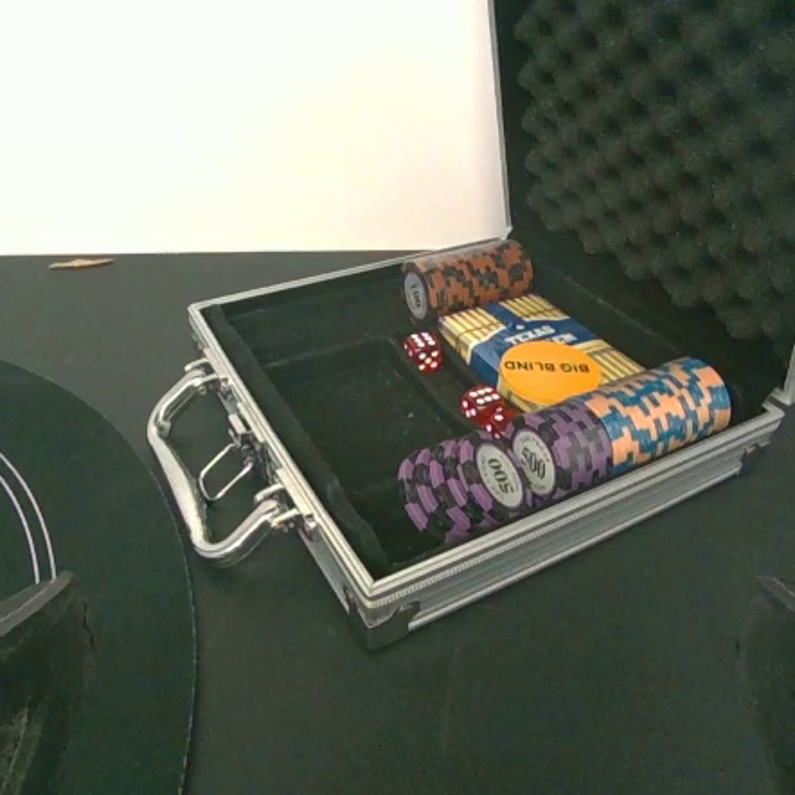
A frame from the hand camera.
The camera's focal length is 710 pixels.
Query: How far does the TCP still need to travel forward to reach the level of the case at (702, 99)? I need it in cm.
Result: Estimated 23 cm.
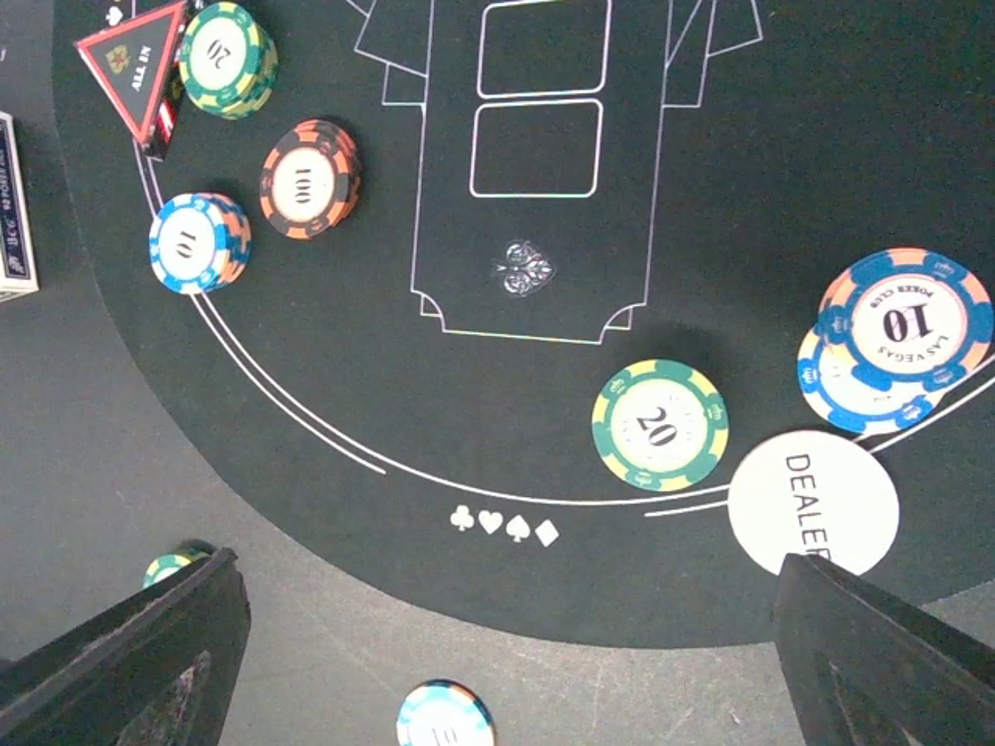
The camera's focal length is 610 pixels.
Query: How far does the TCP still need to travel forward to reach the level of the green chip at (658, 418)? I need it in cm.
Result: Estimated 9 cm.
